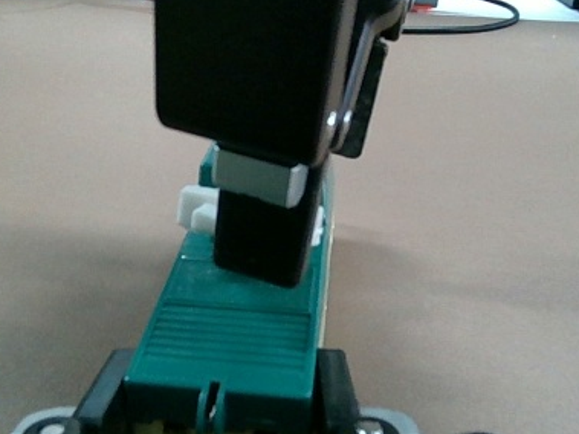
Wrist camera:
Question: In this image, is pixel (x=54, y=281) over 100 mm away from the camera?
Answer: yes

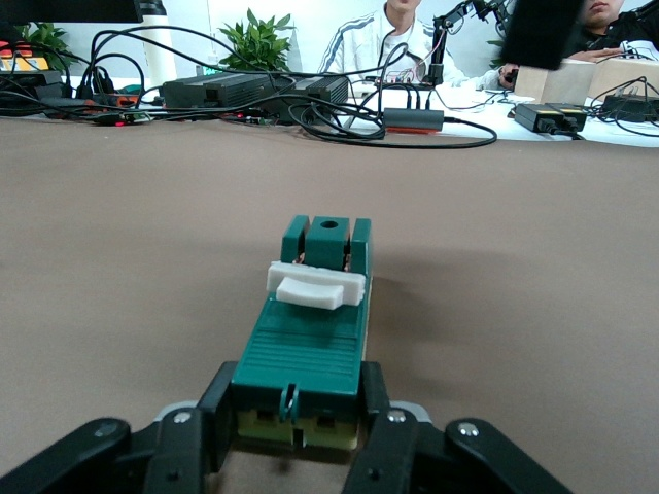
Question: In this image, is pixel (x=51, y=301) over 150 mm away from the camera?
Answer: yes

